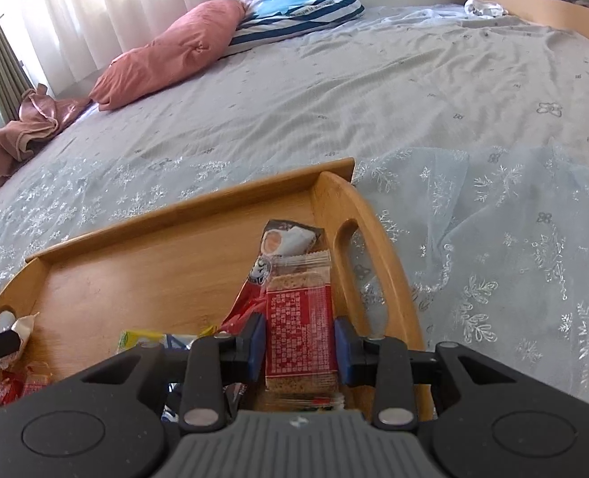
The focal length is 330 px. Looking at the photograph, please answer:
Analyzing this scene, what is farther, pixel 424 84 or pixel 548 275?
pixel 424 84

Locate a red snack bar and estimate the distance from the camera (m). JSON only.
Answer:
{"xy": [300, 334], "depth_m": 0.131}

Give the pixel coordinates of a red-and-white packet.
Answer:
(255,287)

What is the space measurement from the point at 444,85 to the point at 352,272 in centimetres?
35.9

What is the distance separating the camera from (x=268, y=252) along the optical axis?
0.675 ft

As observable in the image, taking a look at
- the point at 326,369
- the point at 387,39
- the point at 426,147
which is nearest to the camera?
the point at 326,369

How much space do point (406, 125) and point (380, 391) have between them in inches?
13.09

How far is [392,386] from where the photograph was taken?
0.223ft

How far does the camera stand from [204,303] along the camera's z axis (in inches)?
8.51

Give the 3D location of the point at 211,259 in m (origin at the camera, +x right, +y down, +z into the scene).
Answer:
(-0.062, 0.015, 0.246)

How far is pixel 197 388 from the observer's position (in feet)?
0.22

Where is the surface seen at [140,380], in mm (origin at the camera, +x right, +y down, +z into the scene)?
(-36, 33, 67)

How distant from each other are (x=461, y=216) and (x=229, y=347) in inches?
7.28

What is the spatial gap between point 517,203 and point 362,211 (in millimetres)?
126

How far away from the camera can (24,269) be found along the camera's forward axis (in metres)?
0.28

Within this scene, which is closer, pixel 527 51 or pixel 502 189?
pixel 502 189

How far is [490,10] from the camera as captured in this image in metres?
0.77

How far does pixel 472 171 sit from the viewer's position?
9.77 inches

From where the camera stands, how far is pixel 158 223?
0.29m

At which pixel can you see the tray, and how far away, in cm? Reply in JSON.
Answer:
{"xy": [179, 220], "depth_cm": 28.7}
